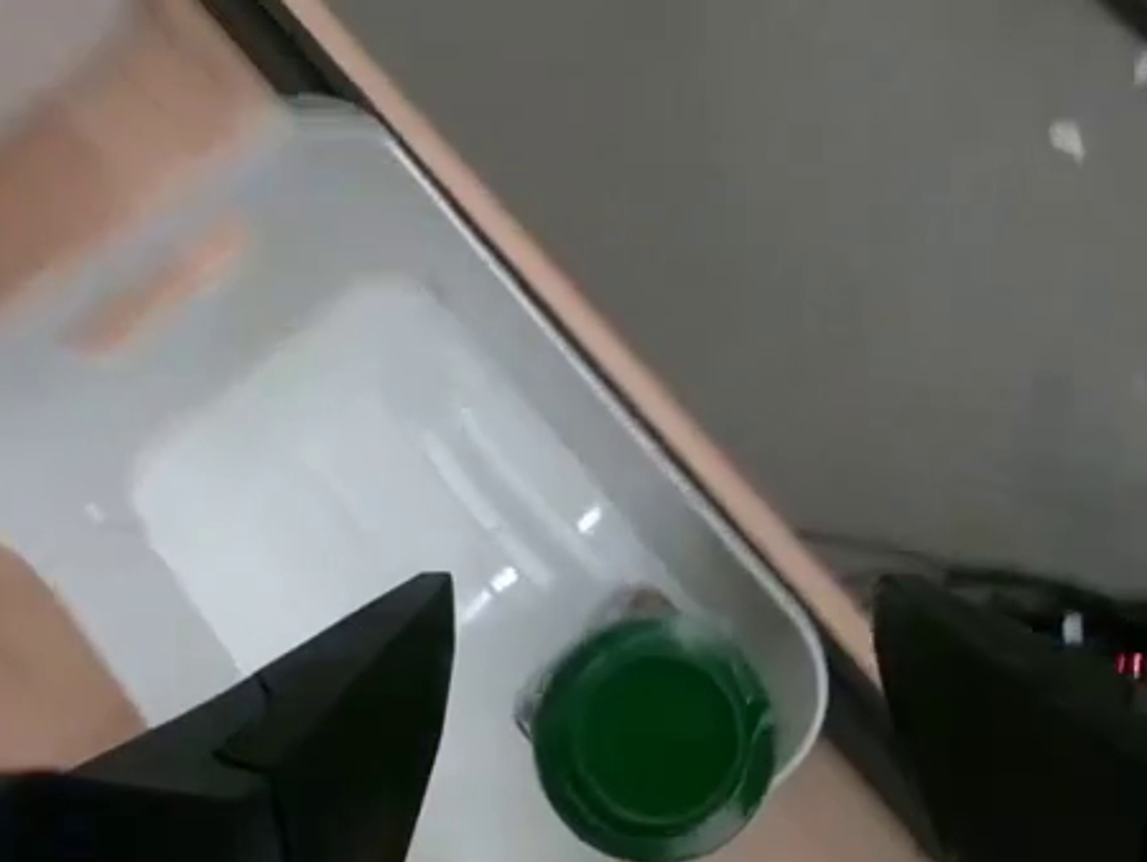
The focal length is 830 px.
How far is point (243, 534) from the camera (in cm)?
26.6
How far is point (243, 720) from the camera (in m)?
0.07
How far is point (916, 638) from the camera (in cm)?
9.5
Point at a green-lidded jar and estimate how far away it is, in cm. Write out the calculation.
Position in the image: (653, 728)
Opposite edges: (569, 652), (742, 825)
Size in pixels = √((742 − 569)² + (825 − 652)²) = 245 px
Actual size ≈ 4.4 cm
Distance from the camera = focal length × actual size / size in pixels = 830 × 4.4 / 245 = 14.9 cm
